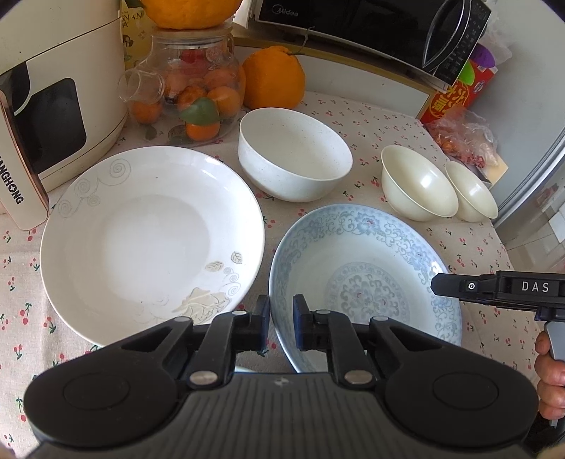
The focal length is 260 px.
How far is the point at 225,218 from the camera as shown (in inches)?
7.84

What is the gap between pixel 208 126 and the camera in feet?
0.774

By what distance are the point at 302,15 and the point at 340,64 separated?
0.474 ft

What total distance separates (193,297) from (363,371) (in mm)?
130

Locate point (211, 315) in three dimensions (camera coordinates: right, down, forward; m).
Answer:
(-0.042, 0.045, 0.151)

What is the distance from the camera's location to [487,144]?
0.545 m

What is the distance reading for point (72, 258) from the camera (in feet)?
0.485

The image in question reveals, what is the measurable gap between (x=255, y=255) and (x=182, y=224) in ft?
0.227

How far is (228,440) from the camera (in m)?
0.039

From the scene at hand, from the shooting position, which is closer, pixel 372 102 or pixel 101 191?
pixel 101 191

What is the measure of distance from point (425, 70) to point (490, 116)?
47.8 cm

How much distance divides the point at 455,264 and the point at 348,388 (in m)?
0.279

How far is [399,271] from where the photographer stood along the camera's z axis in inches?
8.56

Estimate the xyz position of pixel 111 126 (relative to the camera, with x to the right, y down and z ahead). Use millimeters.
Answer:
(-164, -110, 199)

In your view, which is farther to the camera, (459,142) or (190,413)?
(459,142)

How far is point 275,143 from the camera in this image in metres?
0.264

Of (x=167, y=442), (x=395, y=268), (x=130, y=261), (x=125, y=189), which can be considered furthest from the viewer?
(x=395, y=268)

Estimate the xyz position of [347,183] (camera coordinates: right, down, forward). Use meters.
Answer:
(0.075, -0.064, 0.283)

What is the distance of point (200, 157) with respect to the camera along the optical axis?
205 millimetres

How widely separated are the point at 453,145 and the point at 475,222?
15.38 inches

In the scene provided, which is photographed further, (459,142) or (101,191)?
(459,142)

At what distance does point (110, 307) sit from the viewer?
145 mm

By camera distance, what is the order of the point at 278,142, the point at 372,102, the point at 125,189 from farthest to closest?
1. the point at 372,102
2. the point at 278,142
3. the point at 125,189
